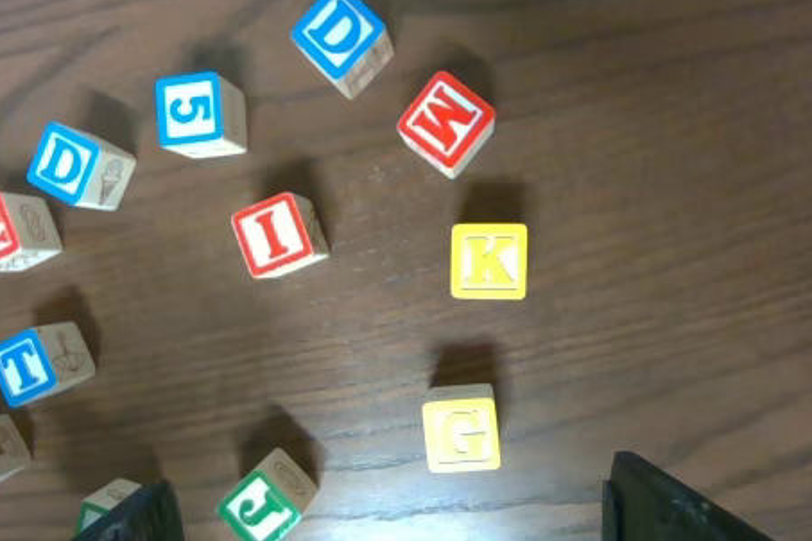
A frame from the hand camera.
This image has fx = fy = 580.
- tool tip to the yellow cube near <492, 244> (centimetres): 15.9
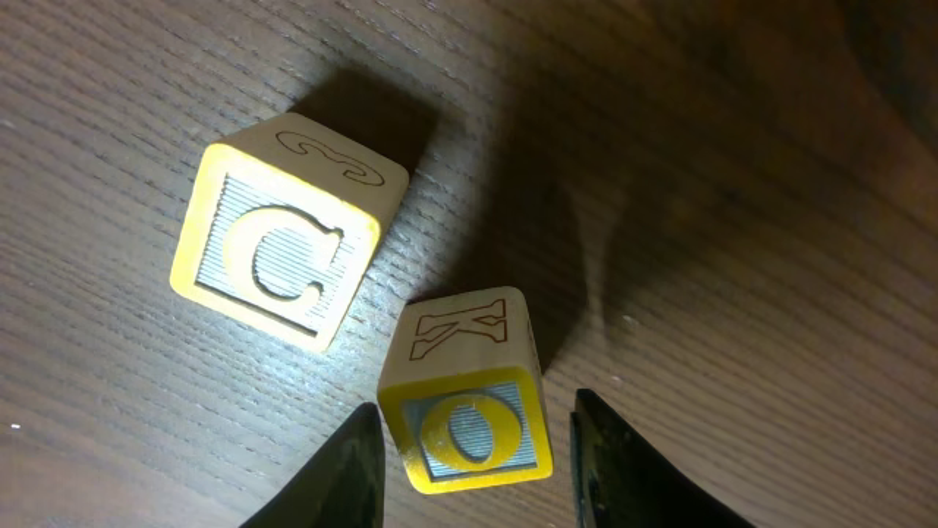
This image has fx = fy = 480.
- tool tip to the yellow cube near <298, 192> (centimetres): 5.6
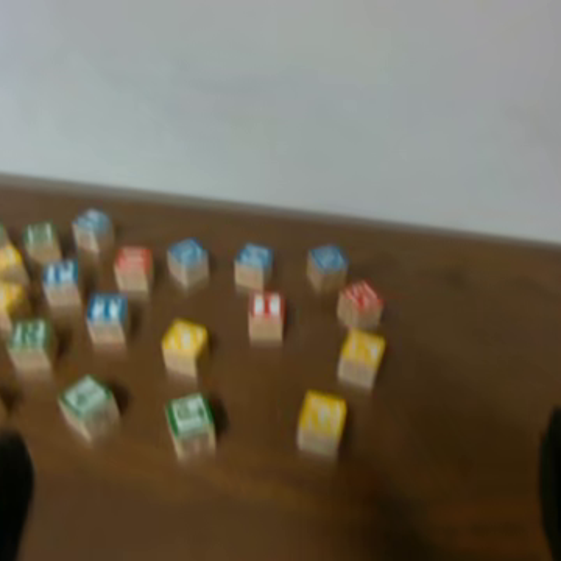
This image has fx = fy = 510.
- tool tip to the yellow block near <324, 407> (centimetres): 28.7
